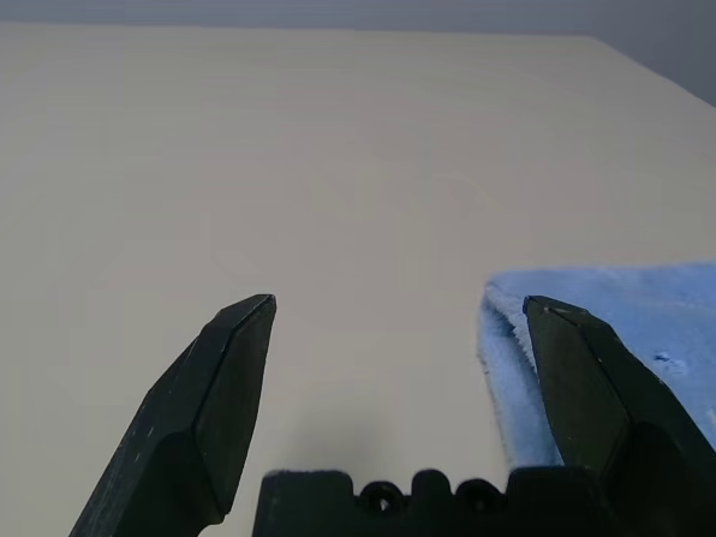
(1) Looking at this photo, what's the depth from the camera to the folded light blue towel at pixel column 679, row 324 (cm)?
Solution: 19.8
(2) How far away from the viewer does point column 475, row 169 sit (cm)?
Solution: 38.5
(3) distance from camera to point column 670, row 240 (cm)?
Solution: 30.3
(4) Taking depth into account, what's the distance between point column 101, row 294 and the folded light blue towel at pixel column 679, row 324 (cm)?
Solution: 27.8
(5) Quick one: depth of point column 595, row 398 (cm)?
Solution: 9.1
